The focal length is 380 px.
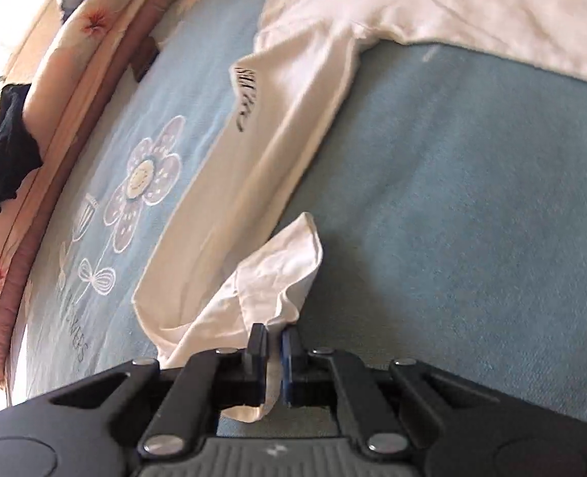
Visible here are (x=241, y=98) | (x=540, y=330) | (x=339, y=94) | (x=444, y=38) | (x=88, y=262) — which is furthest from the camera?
(x=88, y=262)

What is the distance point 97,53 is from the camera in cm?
71.1

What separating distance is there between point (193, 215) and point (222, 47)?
27.4 centimetres

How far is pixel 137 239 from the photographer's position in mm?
354

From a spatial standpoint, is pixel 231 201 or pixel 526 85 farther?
pixel 231 201

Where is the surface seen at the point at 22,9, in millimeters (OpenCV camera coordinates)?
(-1672, -1448, 1598)

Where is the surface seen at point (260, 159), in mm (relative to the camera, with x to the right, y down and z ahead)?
(-19, -47, 225)

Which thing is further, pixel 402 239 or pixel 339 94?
pixel 339 94

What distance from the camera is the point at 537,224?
13.1cm

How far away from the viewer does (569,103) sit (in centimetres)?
13.2

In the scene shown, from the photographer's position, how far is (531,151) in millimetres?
141

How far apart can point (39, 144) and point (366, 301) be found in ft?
2.734

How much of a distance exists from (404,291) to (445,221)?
0.036 m

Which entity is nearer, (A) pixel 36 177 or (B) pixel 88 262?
(B) pixel 88 262

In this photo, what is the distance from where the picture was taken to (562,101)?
13.5cm

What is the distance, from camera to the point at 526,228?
134 mm

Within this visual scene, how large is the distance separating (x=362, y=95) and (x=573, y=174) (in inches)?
5.23

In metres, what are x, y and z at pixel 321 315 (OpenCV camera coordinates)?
(0.014, 0.038, 0.184)

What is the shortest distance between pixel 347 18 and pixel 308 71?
0.054 meters

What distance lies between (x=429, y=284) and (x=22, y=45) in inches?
101.66

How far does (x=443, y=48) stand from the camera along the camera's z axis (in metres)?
0.188

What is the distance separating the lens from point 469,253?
5.80 inches

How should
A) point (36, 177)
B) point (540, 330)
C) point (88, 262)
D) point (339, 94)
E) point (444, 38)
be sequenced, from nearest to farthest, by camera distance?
point (540, 330), point (444, 38), point (339, 94), point (88, 262), point (36, 177)
